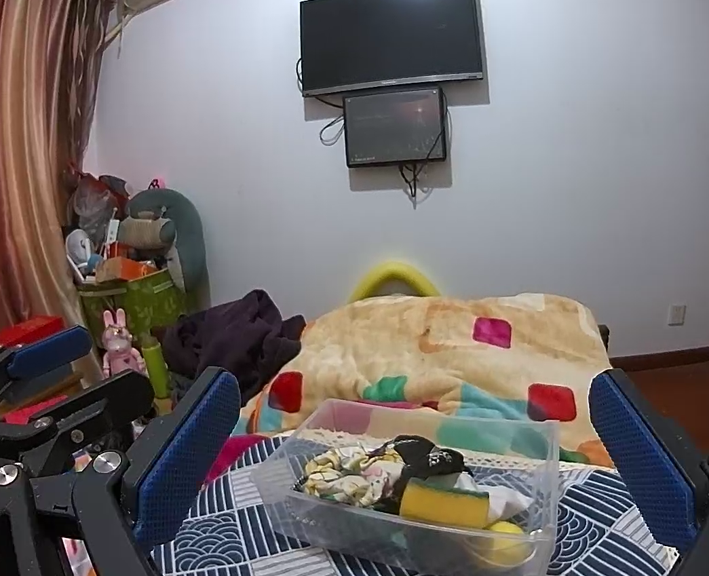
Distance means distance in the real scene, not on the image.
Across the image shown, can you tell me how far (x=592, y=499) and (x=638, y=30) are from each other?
176.3 cm

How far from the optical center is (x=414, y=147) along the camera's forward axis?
4.937 ft

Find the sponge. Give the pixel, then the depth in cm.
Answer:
(444, 504), 27.2 cm

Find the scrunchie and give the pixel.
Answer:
(350,470)

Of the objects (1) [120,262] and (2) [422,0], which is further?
(1) [120,262]

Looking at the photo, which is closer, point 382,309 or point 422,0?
point 382,309

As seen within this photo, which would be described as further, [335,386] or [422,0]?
[422,0]

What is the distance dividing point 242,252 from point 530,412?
154.5 centimetres

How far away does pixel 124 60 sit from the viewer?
5.944 ft

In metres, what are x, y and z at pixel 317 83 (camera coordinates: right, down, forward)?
(-0.166, -0.808, 1.532)

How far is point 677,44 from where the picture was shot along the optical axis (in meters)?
1.131

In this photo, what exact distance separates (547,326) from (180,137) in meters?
1.798

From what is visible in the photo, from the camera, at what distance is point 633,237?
1430 millimetres

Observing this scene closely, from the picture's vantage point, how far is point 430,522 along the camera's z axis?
26.9 centimetres

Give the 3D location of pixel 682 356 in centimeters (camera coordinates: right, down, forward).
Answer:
(148.5, 35.1, 148.0)

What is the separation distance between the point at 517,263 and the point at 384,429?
130.4cm

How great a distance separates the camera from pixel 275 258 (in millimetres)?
1859

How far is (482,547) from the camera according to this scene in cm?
25.3

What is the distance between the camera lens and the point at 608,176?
4.573ft

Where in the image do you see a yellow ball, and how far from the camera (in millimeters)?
[502,547], 245 millimeters
